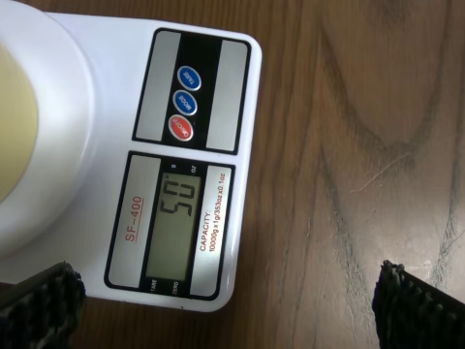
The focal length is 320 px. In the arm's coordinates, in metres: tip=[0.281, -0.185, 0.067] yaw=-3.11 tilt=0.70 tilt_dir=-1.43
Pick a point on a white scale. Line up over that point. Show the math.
White scale: pixel (122, 206)
Going straight down, the gripper lands at: (241, 271)
Offset right in the picture ≈ -0.058 m
Offset up in the picture ≈ 0.032 m
Picture right, in the arm's axes = (cos(yaw), sin(yaw)) = (cos(-3.11), sin(-3.11)) = (-1.000, -0.032)
Picture up, in the arm's axes = (-sin(yaw), cos(yaw)) = (0.032, -1.000)
Move = offset right × picture right + offset up × picture up = -0.058 × (-1.000, -0.032) + 0.032 × (0.032, -1.000) = (0.059, -0.030) m
Goal = tip + move = (0.281, -0.185) + (0.059, -0.030) = (0.340, -0.215) m
Distance to move = √(0.059² + (-0.030)²) = 0.066 m
Lined up to begin with (within 0.02 m)? 0.066 ≥ 0.02, so no
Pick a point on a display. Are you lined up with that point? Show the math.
Display: pixel (177, 199)
Going straight down, the gripper lands at: (241, 271)
Offset right in the picture ≈ -0.031 m
Offset up in the picture ≈ 0.036 m
Picture right, in the arm's axes = (cos(yaw), sin(yaw)) = (cos(-3.11), sin(-3.11)) = (-1.000, -0.032)
Picture up, in the arm's axes = (-sin(yaw), cos(yaw)) = (0.032, -1.000)
Move = offset right × picture right + offset up × picture up = -0.031 × (-1.000, -0.032) + 0.036 × (0.032, -1.000) = (0.032, -0.035) m
Goal = tip + move = (0.281, -0.185) + (0.032, -0.035) = (0.313, -0.220) m
Distance to move = √(0.032² + (-0.035)²) = 0.047 m
Lined up (within 0.02 m)? 0.047 ≥ 0.02, so no
